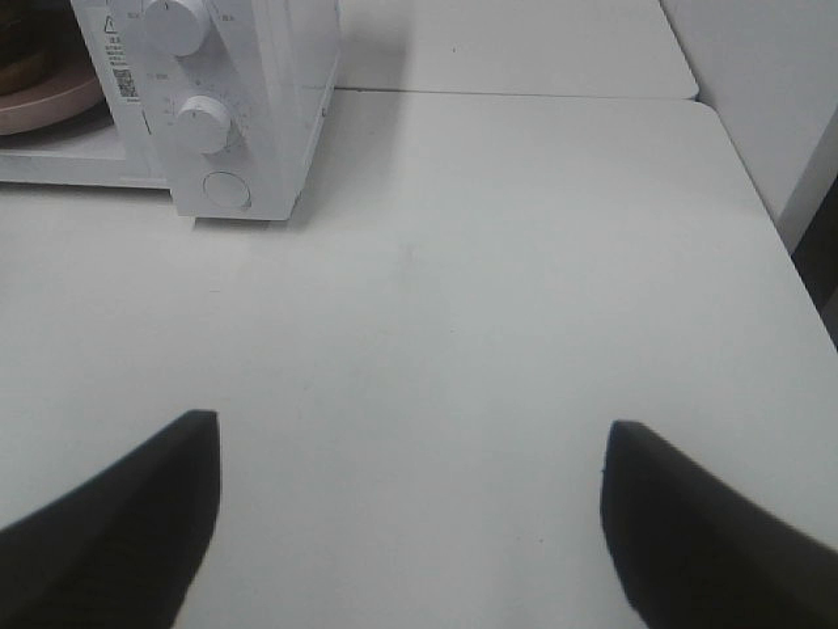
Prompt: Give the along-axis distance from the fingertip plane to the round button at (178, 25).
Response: Something like 338 millimeters.

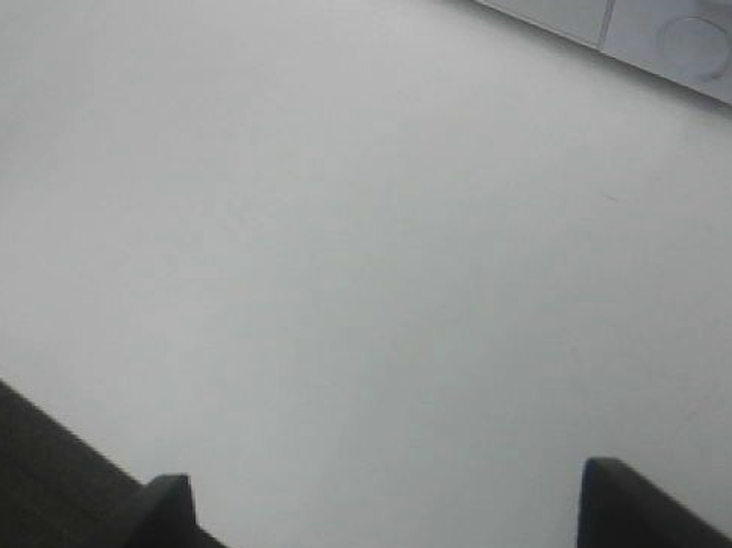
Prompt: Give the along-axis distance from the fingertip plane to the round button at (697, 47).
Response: Something like 280 millimeters.

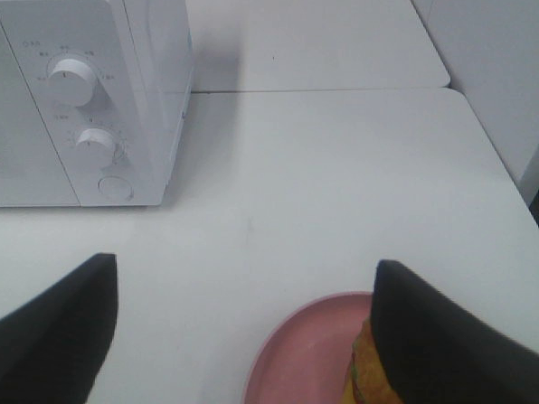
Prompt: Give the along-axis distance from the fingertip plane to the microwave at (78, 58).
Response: Something like 289 millimeters.

